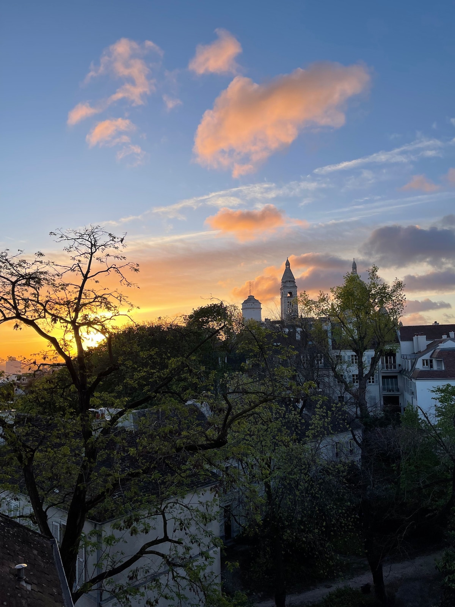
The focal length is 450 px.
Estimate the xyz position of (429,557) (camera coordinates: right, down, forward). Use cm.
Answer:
(1072, 1353, 2408)

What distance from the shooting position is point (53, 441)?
12.2 meters

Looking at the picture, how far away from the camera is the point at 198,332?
1369 cm

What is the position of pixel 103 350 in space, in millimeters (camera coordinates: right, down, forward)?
(-8240, 3142, 30125)

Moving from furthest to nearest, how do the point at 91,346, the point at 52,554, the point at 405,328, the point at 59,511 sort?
1. the point at 405,328
2. the point at 59,511
3. the point at 91,346
4. the point at 52,554

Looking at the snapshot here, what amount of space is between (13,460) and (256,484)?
542 inches

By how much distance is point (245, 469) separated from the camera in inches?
738

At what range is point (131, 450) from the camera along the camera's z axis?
437 inches

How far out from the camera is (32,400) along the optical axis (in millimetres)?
12961

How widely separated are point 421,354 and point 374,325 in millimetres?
15000

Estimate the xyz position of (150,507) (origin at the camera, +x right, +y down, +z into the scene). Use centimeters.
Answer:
(-201, 529, 1177)

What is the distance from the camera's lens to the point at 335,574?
22.5 m

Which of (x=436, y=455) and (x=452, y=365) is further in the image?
(x=452, y=365)

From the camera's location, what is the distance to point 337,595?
20578 millimetres

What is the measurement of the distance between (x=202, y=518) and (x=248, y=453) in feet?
12.3

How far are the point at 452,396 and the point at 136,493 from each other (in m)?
21.6

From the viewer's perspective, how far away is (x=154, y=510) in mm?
15688

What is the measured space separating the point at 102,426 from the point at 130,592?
4067mm

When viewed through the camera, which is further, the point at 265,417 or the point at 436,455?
the point at 436,455

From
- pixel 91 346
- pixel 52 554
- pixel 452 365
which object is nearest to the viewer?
pixel 52 554

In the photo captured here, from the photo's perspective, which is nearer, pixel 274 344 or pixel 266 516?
pixel 274 344

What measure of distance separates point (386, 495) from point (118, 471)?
16600 millimetres

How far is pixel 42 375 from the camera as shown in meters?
13.6
